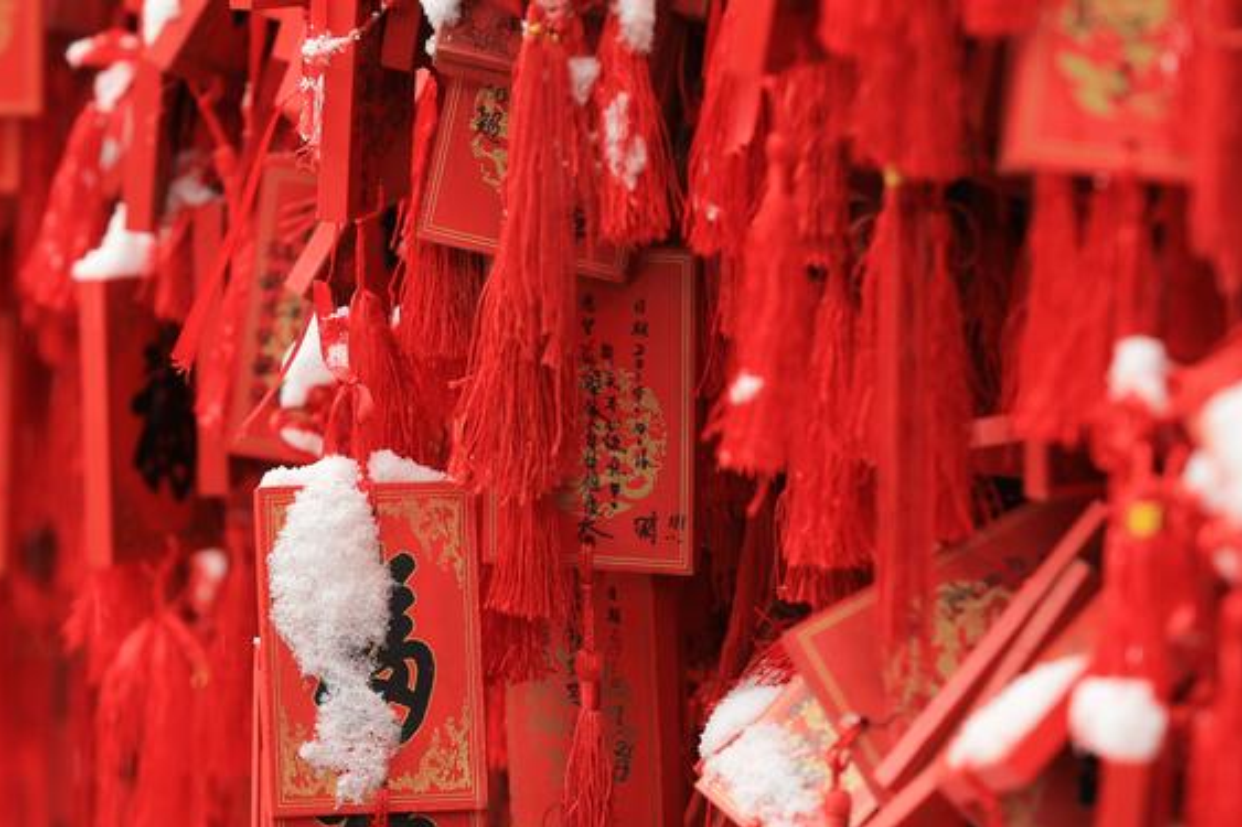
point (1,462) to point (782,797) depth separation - 36 cm
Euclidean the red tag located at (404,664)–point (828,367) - 16 cm
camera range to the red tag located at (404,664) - 115 cm
